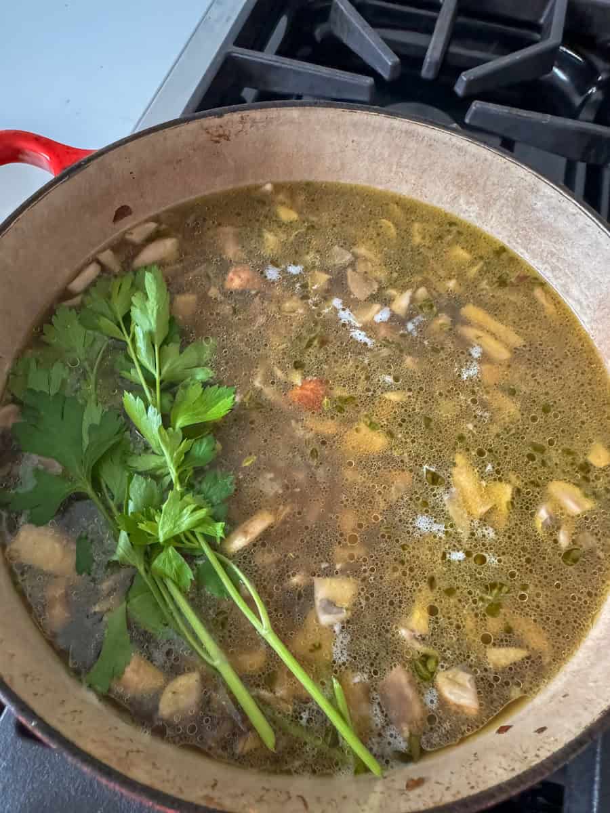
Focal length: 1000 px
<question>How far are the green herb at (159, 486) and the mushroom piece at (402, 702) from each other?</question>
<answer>125 mm</answer>
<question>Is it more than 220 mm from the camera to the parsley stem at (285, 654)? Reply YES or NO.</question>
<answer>YES</answer>
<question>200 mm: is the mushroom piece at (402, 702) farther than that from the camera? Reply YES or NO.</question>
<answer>YES</answer>
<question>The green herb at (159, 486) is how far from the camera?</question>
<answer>397 mm</answer>
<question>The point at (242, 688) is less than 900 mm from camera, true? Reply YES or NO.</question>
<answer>YES</answer>
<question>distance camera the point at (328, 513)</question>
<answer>412 mm</answer>
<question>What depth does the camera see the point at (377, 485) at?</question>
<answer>418 mm</answer>
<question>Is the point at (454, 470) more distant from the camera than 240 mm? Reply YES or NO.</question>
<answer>YES</answer>
